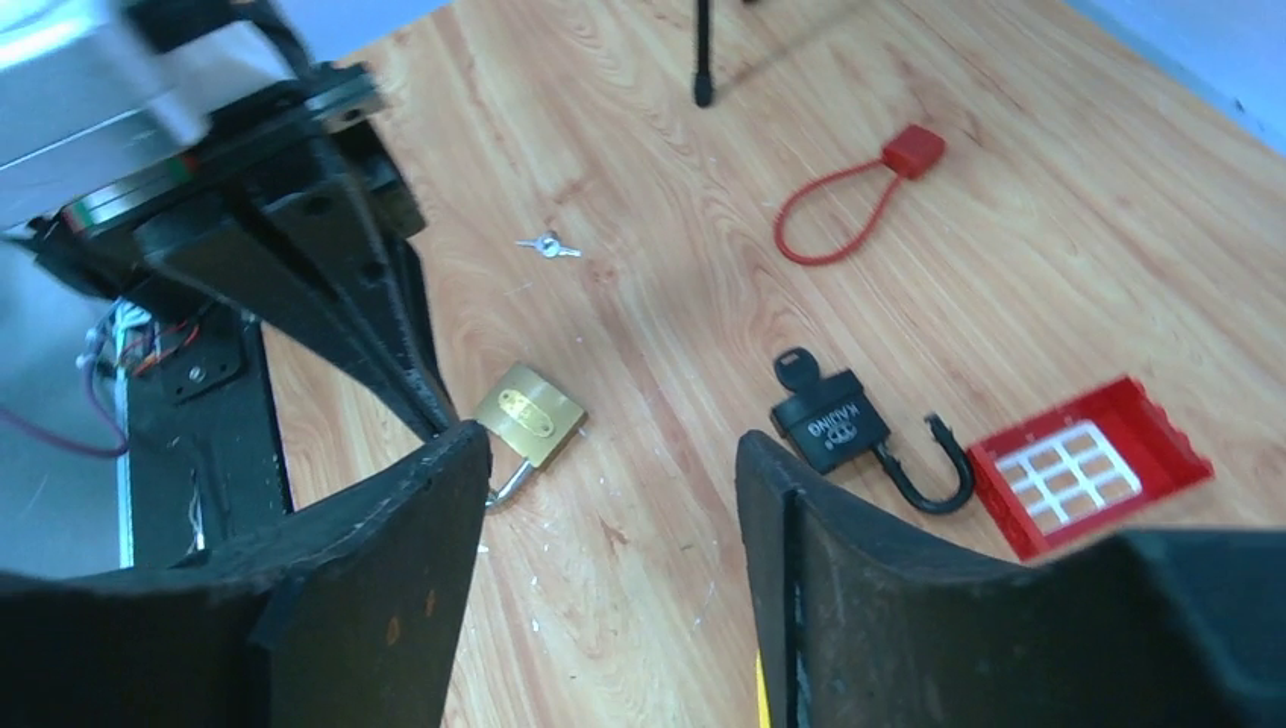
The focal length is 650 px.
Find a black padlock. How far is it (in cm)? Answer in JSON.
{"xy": [828, 420], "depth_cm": 38.3}
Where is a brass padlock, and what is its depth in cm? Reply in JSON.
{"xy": [528, 413], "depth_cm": 43.8}
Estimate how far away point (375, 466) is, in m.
0.46
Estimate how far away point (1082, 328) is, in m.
0.40
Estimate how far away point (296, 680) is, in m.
0.07
